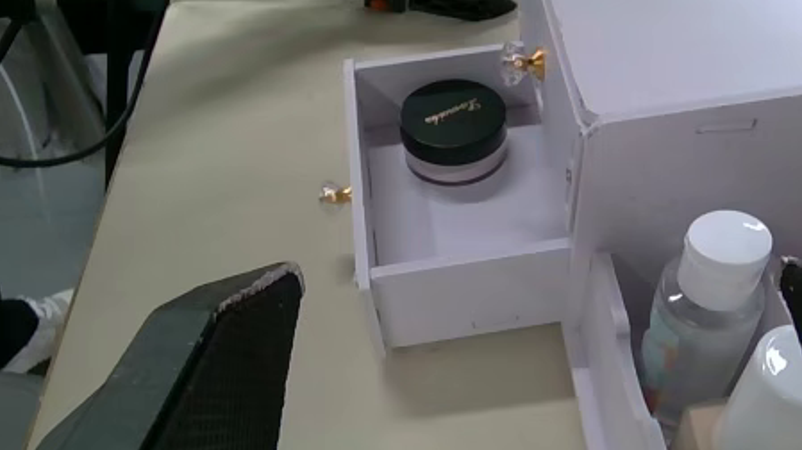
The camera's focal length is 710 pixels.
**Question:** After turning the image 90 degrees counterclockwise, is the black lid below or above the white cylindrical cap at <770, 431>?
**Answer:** below

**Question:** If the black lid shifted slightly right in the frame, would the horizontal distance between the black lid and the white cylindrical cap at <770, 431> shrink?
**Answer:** yes

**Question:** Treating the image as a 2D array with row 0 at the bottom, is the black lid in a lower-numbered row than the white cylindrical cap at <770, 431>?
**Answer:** no

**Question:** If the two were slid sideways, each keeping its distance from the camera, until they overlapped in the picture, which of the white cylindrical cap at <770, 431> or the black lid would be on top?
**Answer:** the white cylindrical cap

